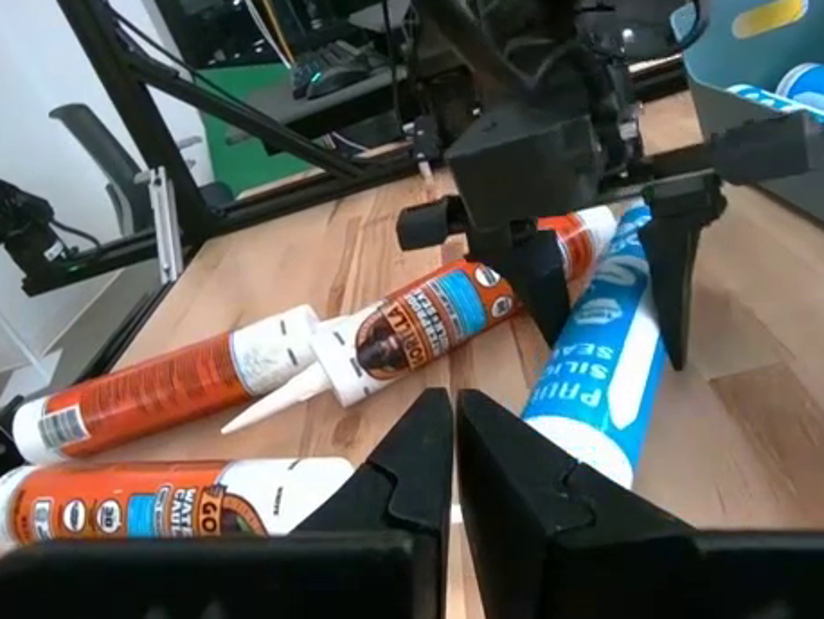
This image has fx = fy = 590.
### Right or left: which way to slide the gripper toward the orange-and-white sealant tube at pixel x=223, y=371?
left

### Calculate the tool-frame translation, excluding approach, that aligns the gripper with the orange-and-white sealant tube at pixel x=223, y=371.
132 millimeters to the left / 121 millimeters down

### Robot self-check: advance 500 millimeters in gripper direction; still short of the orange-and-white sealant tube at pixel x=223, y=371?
nope

